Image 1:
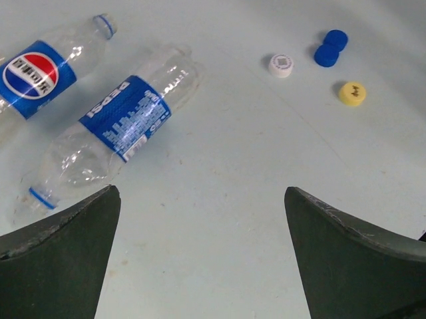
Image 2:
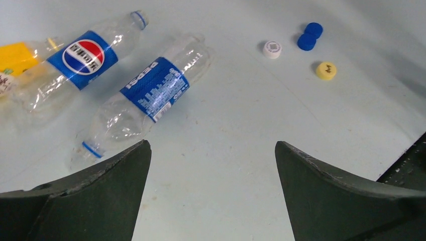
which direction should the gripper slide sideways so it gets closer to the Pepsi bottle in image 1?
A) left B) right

A)

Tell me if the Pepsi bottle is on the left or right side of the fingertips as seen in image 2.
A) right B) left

B)

